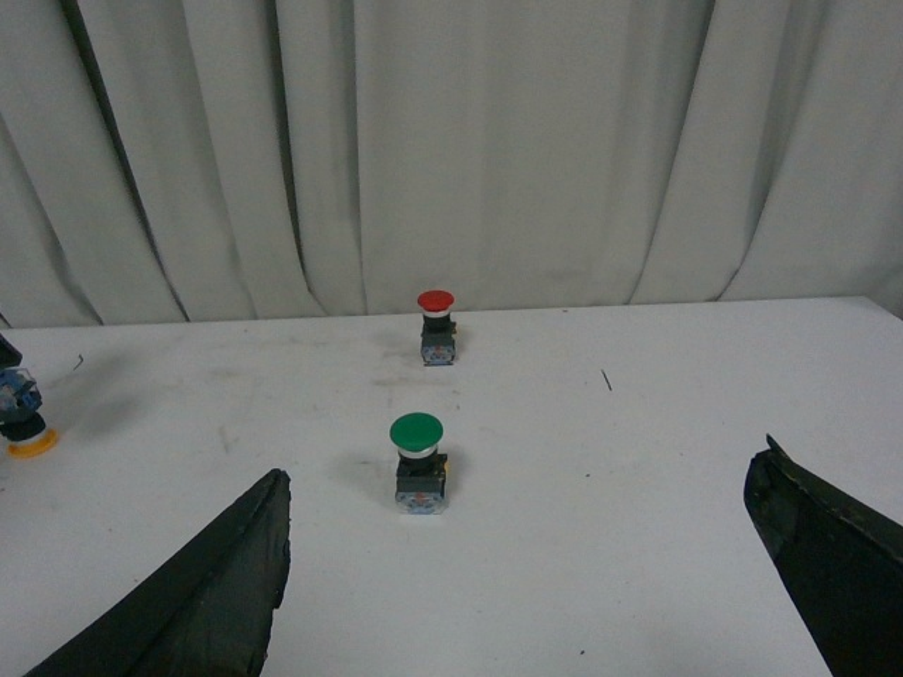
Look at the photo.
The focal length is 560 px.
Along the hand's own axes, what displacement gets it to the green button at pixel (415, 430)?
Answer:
Left by 0.035 metres; down by 0.183 metres; forward by 0.239 metres
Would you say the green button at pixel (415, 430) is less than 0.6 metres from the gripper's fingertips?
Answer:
Yes
